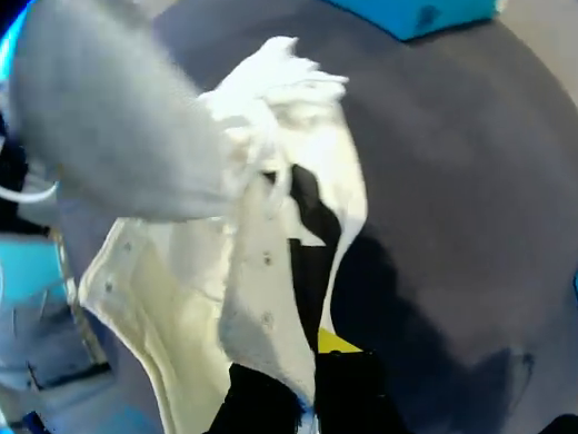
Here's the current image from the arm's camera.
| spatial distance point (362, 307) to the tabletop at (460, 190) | 149 millimetres. |
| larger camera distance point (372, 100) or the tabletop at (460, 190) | Point (372, 100). |
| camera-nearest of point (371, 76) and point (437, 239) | Point (437, 239). |
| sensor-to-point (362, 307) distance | 188 millimetres. |
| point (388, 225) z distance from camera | 194 millimetres. |
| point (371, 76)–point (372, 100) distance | 38 millimetres. |
